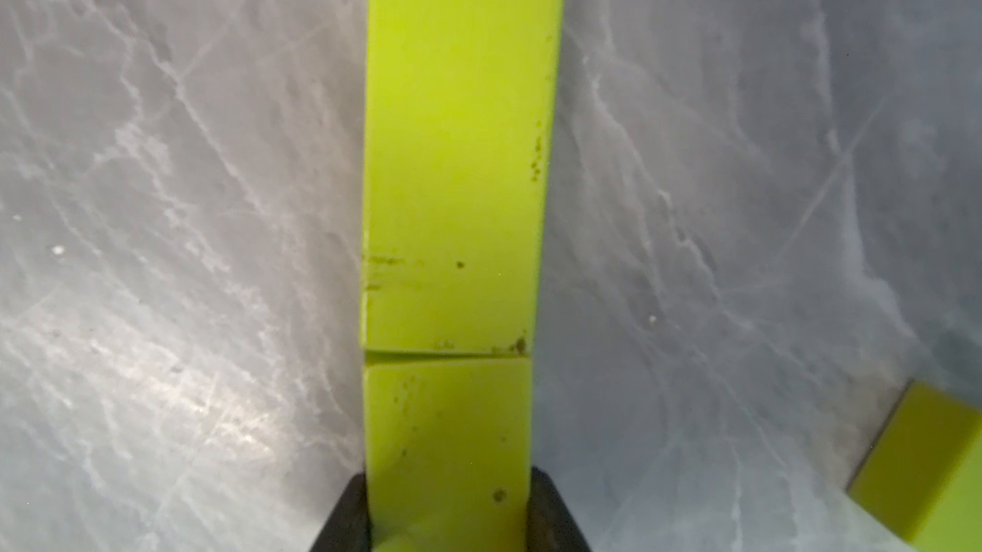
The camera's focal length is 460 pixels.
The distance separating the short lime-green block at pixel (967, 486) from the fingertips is 10.6 cm.
